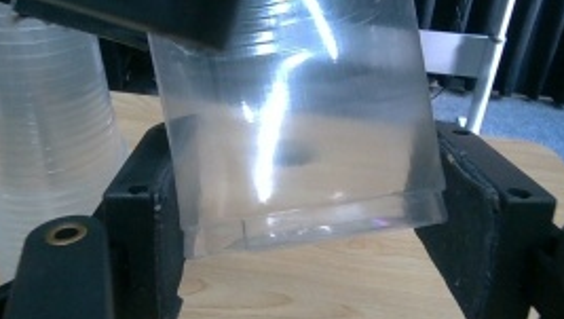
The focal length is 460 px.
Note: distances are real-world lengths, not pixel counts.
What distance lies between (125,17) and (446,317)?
262 millimetres

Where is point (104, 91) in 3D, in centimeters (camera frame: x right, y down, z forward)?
(-7.8, -3.0, 19.7)

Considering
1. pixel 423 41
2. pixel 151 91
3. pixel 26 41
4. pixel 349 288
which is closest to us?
pixel 26 41

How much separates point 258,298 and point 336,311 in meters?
0.04

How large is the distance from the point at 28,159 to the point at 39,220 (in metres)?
0.03

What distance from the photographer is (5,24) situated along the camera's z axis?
158 mm

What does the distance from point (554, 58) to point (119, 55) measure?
5.934ft

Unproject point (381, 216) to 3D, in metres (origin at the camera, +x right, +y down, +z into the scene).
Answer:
(0.016, 0.009, 0.078)

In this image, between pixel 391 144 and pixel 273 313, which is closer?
pixel 391 144

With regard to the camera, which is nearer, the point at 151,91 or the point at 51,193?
the point at 51,193

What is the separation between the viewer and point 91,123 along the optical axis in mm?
191

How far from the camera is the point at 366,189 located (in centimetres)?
7.7

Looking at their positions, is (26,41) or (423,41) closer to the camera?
(26,41)

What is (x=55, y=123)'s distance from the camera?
179 mm

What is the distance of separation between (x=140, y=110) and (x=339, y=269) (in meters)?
0.28

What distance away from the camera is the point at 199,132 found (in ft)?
0.25

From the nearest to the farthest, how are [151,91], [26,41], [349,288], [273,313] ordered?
[26,41] < [273,313] < [349,288] < [151,91]

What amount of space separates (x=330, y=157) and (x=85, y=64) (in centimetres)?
14.4

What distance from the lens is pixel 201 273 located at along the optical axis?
11.06 inches

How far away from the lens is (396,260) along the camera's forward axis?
0.995 feet

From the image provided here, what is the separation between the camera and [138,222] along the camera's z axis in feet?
0.22

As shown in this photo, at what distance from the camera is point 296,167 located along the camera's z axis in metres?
0.07

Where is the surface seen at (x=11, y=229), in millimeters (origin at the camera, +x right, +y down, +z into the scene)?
(-117, 30, 194)
